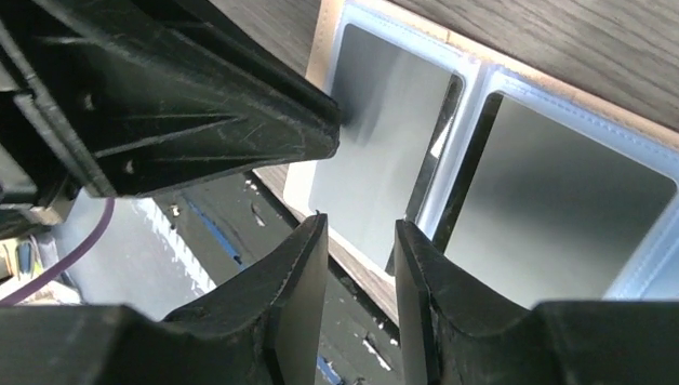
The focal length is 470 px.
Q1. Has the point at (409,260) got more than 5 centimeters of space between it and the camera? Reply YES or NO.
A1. YES

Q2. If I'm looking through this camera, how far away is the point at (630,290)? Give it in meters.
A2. Its depth is about 0.120 meters.

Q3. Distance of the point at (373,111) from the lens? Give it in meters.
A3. About 0.176 meters from the camera.

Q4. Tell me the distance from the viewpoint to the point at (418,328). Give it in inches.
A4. Around 3.3 inches.

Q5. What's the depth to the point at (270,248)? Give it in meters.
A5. The point at (270,248) sits about 0.265 meters away.

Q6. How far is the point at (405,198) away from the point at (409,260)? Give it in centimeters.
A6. I get 6.8 centimeters.

